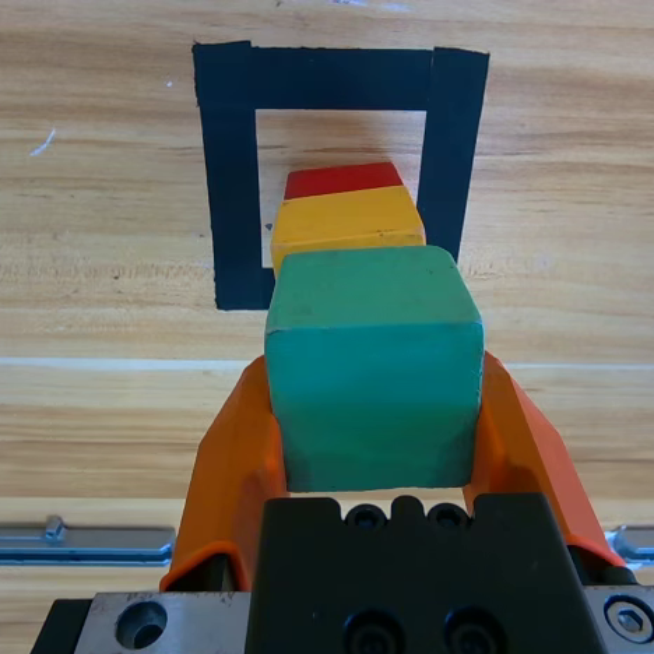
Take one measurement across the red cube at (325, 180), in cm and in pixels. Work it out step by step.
Actual size: about 3.9 cm
Edge pixels: (286, 185), (397, 172)
Size in the image = sqrt((397 - 286)^2 + (185 - 172)^2) = 112 px
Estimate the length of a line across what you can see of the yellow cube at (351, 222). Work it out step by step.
Actual size: about 4.0 cm
Edge pixels: (272, 238), (416, 210)
Size in the image = sqrt((416 - 272)^2 + (238 - 210)^2) = 147 px
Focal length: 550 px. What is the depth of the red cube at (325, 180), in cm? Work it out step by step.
Depth = focal length * actual size / size in the image = 550 * 3.9 / 112 = 19.2 cm
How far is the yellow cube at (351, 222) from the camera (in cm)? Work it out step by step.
Depth = focal length * actual size / size in the image = 550 * 4.0 / 147 = 15.0 cm
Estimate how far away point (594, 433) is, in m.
0.28
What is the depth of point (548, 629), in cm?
6.3
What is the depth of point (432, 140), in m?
0.20
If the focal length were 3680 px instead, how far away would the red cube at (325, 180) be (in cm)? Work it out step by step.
Depth = focal length * actual size / size in the image = 3680 * 3.9 / 112 = 128.1 cm
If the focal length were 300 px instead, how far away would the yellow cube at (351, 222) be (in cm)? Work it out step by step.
Depth = focal length * actual size / size in the image = 300 * 4.0 / 147 = 8.2 cm
